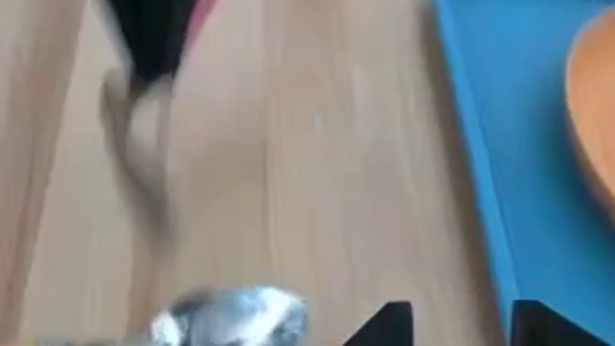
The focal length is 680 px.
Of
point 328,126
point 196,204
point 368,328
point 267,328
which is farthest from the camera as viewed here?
point 328,126

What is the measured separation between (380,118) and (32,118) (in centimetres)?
16.1

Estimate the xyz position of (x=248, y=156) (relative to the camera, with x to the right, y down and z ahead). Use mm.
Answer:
(-26, -7, 321)

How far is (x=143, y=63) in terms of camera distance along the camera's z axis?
215 millimetres

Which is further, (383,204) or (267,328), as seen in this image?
(383,204)

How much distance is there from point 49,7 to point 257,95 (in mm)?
112

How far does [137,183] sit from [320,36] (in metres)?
0.137

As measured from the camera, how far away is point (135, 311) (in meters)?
0.266

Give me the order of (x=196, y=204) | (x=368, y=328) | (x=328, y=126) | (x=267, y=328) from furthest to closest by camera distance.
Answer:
(x=328, y=126)
(x=196, y=204)
(x=267, y=328)
(x=368, y=328)

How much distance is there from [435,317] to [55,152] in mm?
177

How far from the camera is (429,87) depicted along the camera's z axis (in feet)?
1.220

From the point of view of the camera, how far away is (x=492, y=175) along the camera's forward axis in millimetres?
309

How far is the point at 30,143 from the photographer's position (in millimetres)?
307

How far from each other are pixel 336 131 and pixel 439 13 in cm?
9.9

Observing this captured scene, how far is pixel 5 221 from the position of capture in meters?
0.281

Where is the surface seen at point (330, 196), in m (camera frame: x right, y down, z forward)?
(0.012, 0.011, 0.315)

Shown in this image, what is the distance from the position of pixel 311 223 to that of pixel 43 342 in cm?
11.5

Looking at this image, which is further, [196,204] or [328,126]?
[328,126]

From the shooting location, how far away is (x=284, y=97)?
348mm

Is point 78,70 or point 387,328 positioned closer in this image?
point 387,328

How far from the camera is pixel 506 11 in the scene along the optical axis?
426 millimetres

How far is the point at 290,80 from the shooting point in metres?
0.356

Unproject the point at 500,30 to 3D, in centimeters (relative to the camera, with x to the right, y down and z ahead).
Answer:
(12.0, -8.8, 41.3)
